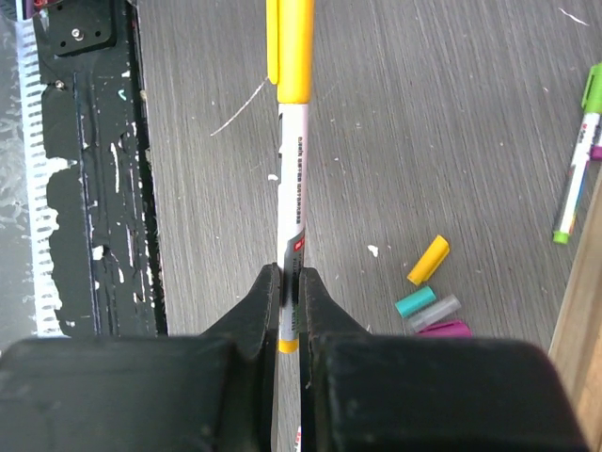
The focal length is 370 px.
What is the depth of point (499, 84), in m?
0.295
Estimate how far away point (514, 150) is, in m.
0.289
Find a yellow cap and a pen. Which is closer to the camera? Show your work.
Yellow cap: at (434, 256), depth: about 28.4 cm
Pen: at (289, 18), depth: about 10.9 cm
Depths: 10.9 < 28.4
Answer: pen
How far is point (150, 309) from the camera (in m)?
0.337
